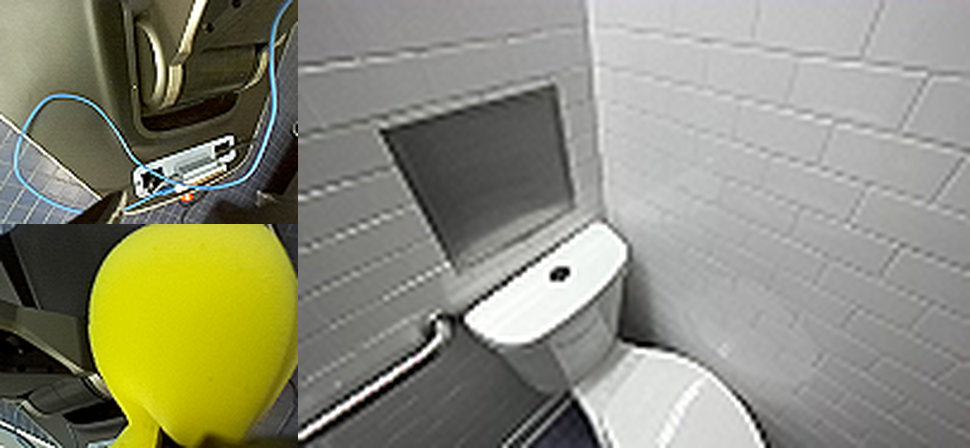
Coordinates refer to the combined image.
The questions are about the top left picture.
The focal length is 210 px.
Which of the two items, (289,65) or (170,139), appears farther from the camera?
(289,65)

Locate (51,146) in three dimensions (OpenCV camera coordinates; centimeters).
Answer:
(-12.5, 4.4, 27.2)

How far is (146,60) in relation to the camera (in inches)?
10.21

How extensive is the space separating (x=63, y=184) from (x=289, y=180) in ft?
4.344

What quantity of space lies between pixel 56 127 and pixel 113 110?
7.8cm

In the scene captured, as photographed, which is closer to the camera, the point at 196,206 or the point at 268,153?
the point at 196,206

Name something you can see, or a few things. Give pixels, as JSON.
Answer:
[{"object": "blue cable", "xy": [67, 96]}]

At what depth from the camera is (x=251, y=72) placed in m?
0.299

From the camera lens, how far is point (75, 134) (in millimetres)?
285

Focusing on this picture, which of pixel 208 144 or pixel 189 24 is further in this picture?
pixel 208 144

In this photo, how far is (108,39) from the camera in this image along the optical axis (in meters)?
0.280

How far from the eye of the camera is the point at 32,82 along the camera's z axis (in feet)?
0.841

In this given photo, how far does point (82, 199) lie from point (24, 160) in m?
0.215

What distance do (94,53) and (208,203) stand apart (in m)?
0.890

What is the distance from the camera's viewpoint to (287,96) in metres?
1.095

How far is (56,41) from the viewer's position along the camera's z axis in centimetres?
26.4

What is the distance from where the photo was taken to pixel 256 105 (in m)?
0.440

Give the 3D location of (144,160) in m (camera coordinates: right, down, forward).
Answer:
(-0.008, 0.078, 0.338)
